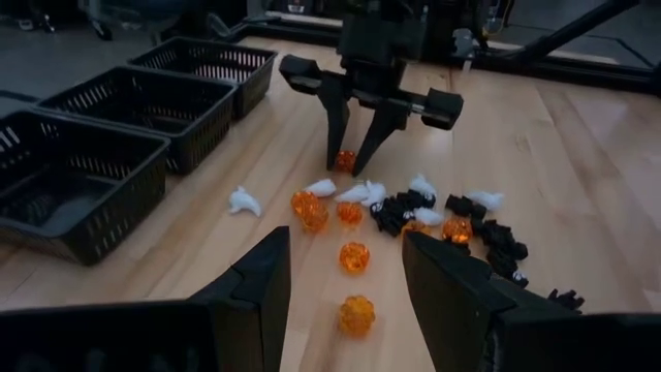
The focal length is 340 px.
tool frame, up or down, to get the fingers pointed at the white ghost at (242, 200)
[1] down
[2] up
[1] down
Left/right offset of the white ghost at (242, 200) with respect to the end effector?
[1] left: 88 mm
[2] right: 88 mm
[1] left: 88 mm
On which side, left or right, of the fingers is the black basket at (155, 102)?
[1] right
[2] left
[2] left
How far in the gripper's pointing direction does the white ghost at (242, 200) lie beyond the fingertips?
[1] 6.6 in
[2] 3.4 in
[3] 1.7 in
[1] 6.6 in
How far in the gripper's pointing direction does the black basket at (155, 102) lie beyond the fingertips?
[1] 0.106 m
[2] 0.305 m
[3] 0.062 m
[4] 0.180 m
[2] 0.305 m
